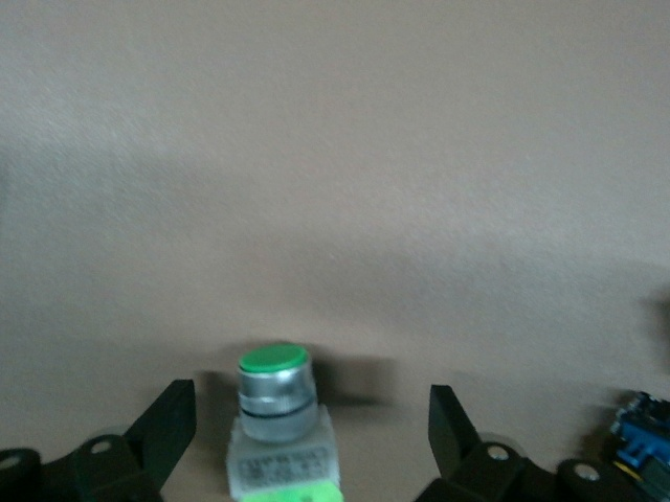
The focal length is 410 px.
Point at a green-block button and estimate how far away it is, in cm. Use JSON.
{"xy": [275, 358], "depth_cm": 14.4}
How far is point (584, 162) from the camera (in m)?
0.169
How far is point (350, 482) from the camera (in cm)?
16.8
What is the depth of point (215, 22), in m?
0.144
